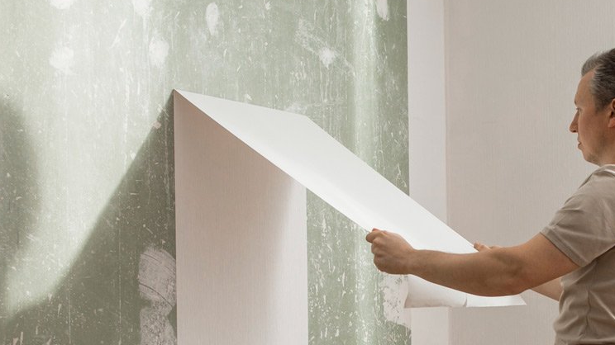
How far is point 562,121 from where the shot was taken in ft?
11.1

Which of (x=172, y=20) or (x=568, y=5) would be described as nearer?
(x=172, y=20)

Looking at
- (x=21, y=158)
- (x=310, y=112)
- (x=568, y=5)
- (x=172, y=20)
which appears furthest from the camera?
(x=568, y=5)

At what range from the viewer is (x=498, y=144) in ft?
11.4

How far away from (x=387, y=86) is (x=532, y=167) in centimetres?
57

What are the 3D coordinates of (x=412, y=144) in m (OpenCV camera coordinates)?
(0.33, -0.09, 3.37)

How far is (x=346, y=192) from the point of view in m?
2.22

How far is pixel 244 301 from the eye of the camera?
256cm

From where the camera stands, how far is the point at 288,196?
2.75 m

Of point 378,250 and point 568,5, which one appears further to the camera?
point 568,5

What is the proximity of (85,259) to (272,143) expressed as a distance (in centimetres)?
47

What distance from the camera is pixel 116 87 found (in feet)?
7.41

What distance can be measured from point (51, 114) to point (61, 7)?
216 millimetres

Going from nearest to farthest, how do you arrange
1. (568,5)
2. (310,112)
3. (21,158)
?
(21,158) < (310,112) < (568,5)

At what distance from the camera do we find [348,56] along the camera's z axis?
3048 mm

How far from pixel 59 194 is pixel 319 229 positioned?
3.01 feet

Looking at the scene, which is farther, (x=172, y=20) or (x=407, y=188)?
(x=407, y=188)

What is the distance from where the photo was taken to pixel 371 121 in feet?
10.3

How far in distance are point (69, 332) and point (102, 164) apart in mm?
349

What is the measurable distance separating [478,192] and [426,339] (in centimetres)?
52

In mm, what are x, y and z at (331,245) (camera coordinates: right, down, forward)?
(67, 200, 2913)

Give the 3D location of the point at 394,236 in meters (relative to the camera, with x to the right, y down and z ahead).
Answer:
(0.17, 0.12, 2.05)

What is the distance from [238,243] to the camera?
2546 mm
